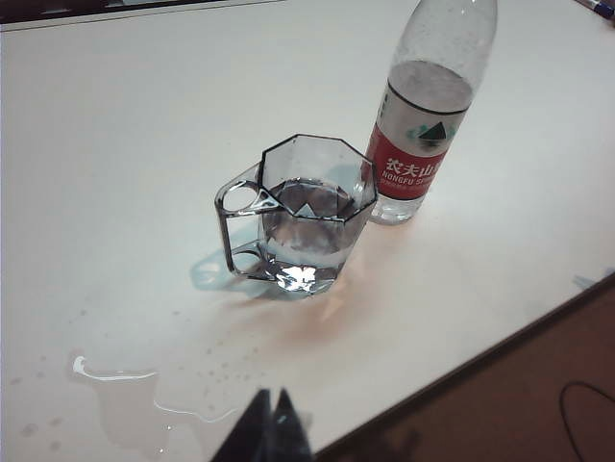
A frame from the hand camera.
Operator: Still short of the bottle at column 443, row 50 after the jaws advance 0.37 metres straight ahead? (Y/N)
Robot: N
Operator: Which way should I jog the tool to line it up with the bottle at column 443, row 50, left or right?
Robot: right
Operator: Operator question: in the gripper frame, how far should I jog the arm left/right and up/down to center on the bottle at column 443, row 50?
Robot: right 0.086 metres, up 0.046 metres
